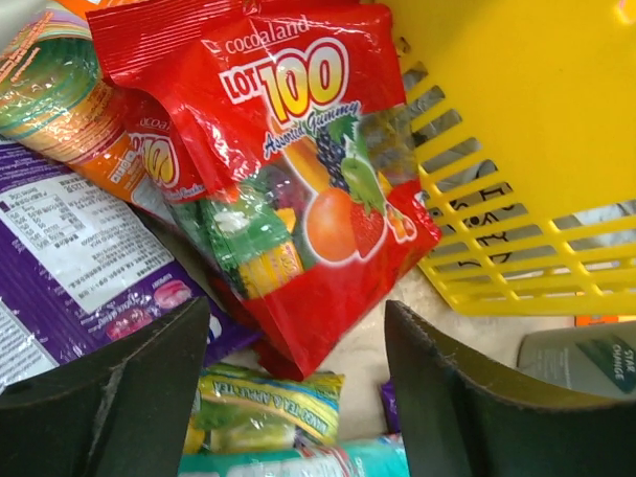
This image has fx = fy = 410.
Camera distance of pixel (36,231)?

~16 cm

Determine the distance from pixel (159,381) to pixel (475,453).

~7 cm

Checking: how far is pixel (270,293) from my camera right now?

~18 cm

